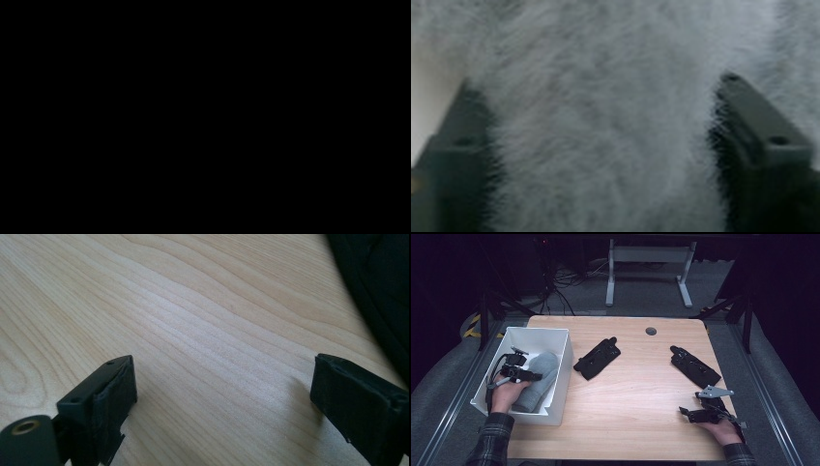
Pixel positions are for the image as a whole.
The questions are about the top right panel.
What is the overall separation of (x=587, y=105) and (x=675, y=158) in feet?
0.06

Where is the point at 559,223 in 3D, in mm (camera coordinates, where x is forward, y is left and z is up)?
(80, 9, -18)

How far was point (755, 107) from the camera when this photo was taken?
92 millimetres

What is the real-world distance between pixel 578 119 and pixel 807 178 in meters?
0.04

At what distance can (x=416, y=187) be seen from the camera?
0.07 metres

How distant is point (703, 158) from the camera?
8.9cm

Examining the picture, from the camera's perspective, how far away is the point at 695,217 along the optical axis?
0.09 metres

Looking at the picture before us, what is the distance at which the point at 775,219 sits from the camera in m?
0.08

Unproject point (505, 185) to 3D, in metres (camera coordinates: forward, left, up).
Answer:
(0.080, 0.018, -0.011)

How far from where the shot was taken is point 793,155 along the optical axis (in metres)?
0.08

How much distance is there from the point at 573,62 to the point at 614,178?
20 mm

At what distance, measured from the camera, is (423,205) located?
6.8cm

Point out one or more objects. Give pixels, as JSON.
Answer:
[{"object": "fluffy grey plush sock", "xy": [621, 126]}]

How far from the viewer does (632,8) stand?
8.5 centimetres
